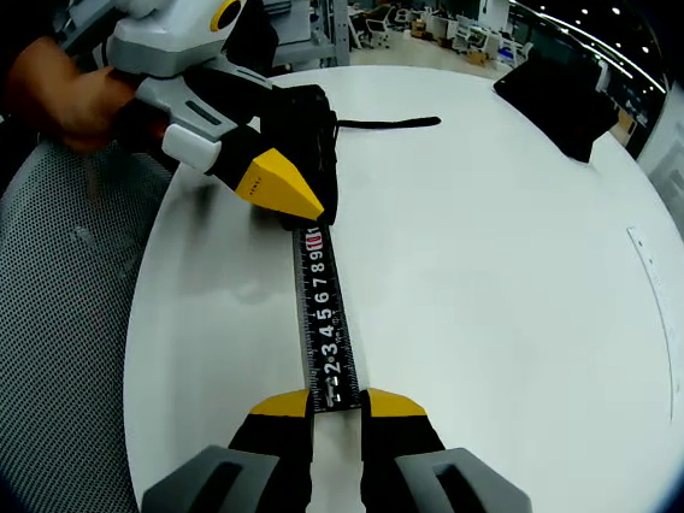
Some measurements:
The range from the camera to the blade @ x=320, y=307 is 13.6 cm.
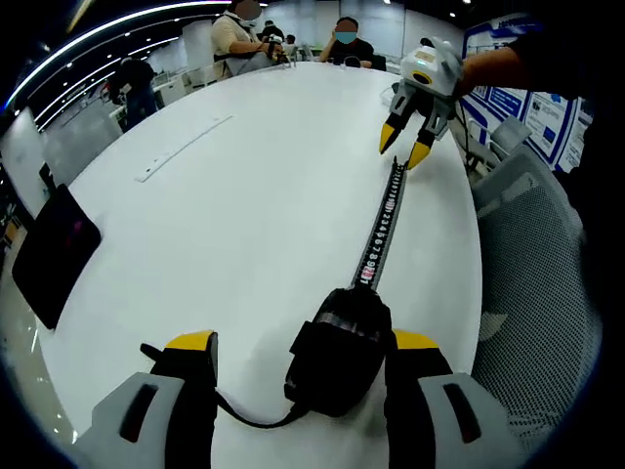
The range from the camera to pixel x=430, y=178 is 30.7 cm.
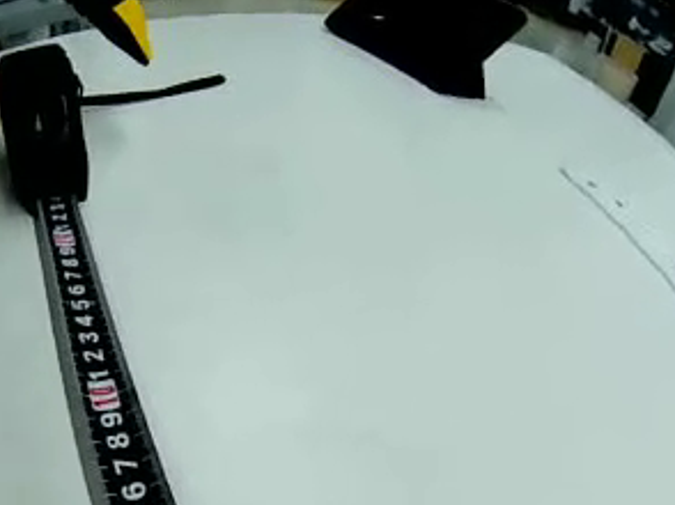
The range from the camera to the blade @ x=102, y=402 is 15.6 cm.
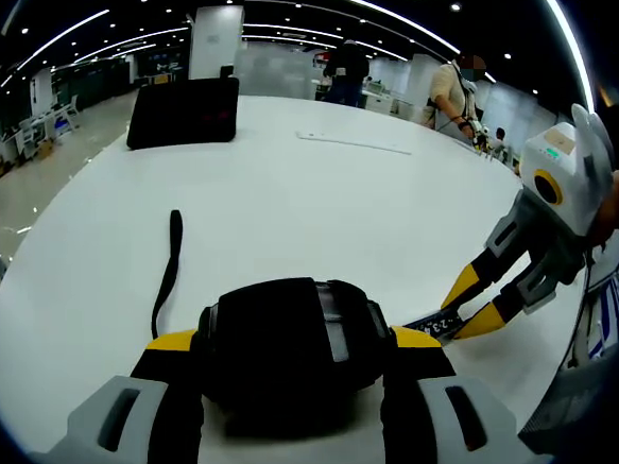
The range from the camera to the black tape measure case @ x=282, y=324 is 7.1 cm.
